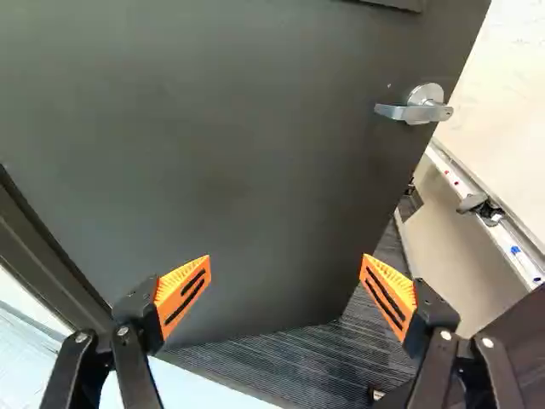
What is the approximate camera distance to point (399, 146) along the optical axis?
1.612ft

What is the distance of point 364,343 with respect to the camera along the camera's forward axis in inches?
37.92

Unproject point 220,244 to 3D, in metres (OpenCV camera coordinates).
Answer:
(-0.166, 0.086, 0.566)

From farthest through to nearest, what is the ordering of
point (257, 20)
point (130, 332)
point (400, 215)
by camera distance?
point (400, 215) → point (257, 20) → point (130, 332)

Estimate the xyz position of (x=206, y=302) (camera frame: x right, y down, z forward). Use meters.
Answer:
(-0.258, 0.312, 0.714)

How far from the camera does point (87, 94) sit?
0.320 metres

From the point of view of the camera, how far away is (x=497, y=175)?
75.2cm

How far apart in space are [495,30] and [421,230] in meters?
1.084

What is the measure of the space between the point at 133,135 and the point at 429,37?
0.576 m

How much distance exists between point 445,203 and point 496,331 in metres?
1.232

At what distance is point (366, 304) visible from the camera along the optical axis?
1.116m

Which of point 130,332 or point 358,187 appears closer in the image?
point 130,332

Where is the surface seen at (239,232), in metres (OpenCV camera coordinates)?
(-0.110, 0.051, 0.554)

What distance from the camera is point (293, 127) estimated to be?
416 mm

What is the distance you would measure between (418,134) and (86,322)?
1.058 metres

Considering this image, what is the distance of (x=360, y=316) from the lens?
106.2 cm

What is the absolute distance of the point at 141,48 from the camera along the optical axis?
302 millimetres

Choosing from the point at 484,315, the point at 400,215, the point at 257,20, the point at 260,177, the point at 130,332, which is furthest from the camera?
the point at 400,215

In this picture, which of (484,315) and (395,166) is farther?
(484,315)

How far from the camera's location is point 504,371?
3.28 inches

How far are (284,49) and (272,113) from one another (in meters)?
0.101

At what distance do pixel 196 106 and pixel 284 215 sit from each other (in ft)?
1.041

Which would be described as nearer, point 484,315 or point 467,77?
point 484,315
